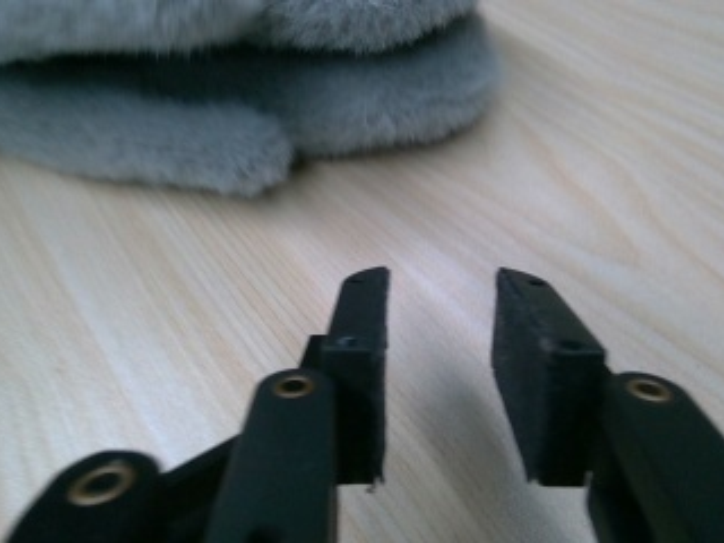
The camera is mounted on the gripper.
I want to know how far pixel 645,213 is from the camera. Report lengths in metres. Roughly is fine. 0.15
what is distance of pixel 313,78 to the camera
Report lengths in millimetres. 155
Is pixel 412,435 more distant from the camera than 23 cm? No.
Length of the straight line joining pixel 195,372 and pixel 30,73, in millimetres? 113
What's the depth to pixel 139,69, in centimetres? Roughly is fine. 16
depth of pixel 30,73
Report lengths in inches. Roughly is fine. 6
